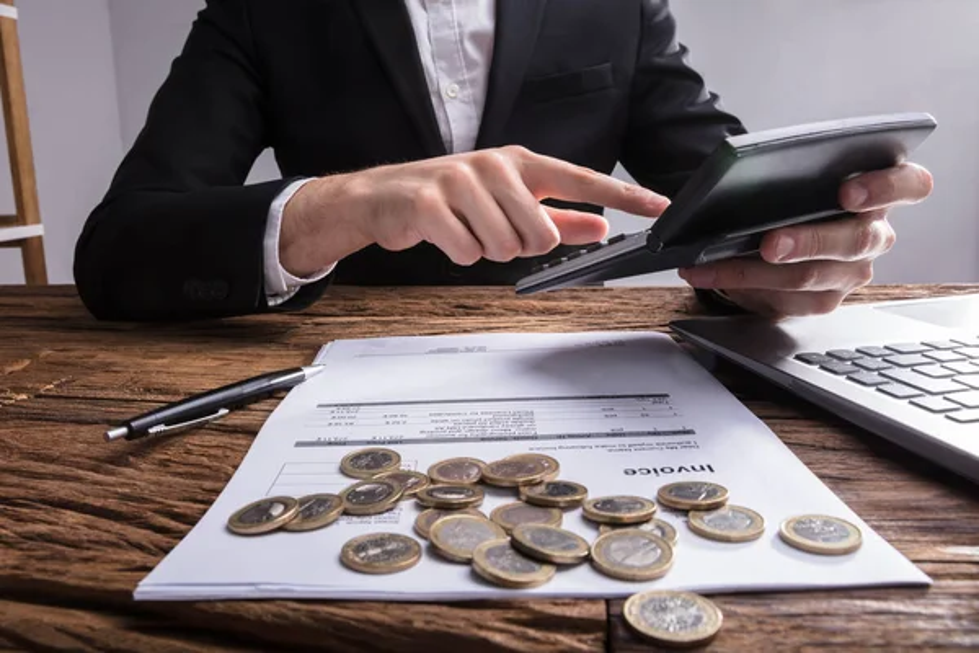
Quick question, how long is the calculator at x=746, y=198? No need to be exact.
approximately 0.18 m
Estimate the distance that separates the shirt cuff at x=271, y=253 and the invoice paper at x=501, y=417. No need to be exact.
approximately 0.22 m
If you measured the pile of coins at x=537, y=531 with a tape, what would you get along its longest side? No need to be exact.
approximately 0.18 m
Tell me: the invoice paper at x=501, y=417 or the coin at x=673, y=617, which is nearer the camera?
the coin
